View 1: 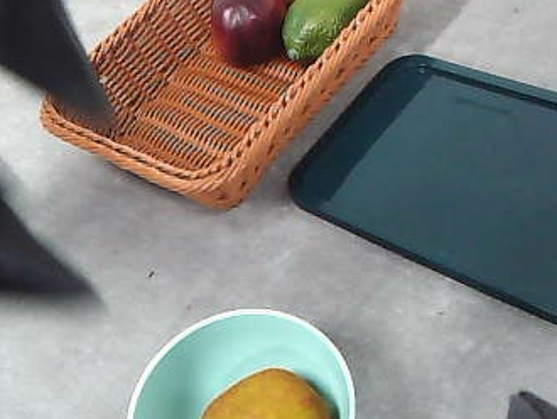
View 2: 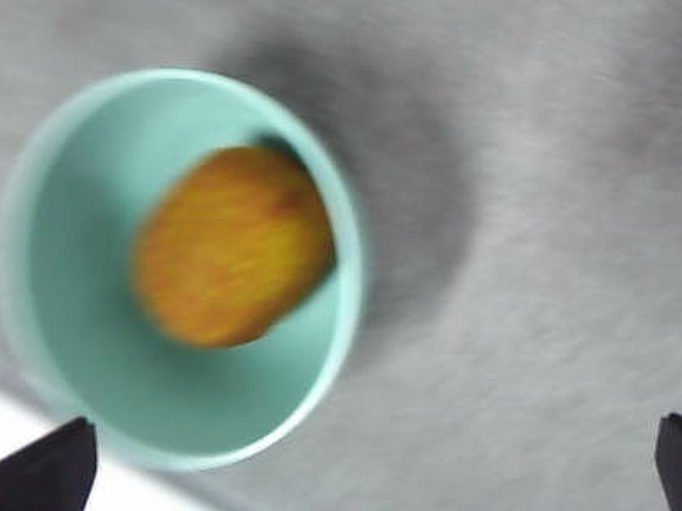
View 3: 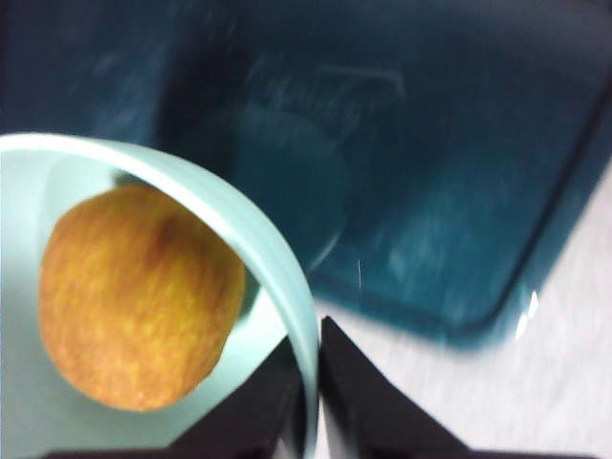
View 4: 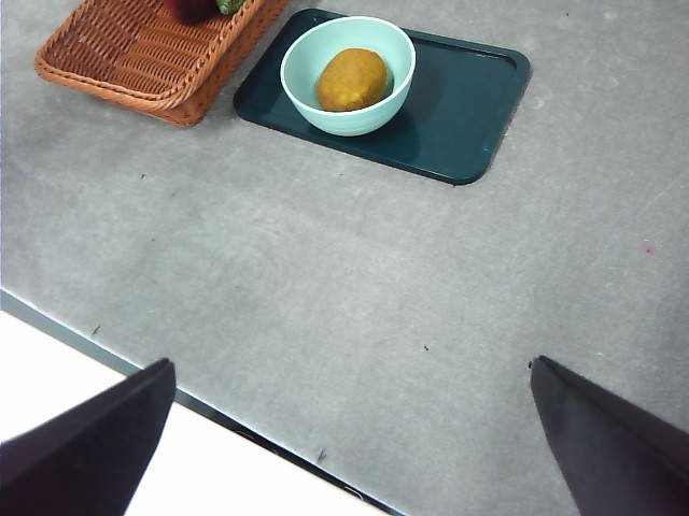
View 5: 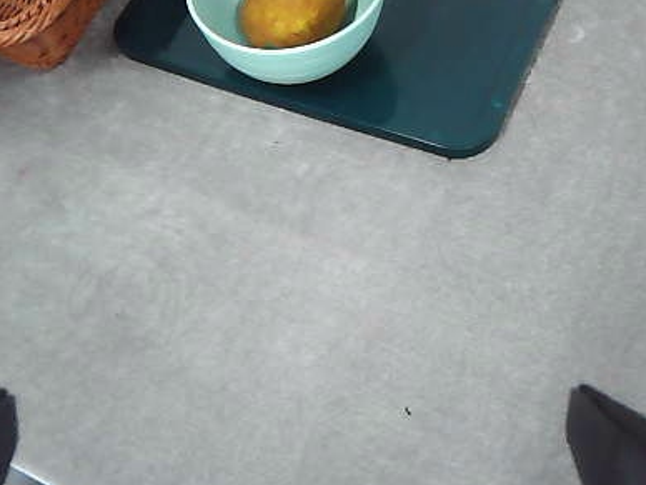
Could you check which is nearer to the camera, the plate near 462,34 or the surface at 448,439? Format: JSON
{"value": "surface at 448,439"}
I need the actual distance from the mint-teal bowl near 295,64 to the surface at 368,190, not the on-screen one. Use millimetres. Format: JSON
{"value_mm": 83}
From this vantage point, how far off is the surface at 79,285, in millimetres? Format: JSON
{"value_mm": 419}
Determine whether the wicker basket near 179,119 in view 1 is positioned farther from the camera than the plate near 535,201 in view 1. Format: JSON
{"value": true}
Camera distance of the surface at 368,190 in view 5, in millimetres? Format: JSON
{"value_mm": 431}
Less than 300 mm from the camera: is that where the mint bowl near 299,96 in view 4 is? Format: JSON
{"value": false}
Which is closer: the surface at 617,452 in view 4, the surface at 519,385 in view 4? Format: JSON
{"value": "surface at 617,452 in view 4"}
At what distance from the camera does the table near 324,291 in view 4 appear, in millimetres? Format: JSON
{"value_mm": 396}
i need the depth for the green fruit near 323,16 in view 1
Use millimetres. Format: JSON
{"value_mm": 568}
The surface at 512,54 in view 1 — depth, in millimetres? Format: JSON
{"value_mm": 581}
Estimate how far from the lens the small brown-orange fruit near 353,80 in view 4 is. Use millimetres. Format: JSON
{"value_mm": 434}
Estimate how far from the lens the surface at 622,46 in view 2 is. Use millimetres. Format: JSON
{"value_mm": 232}
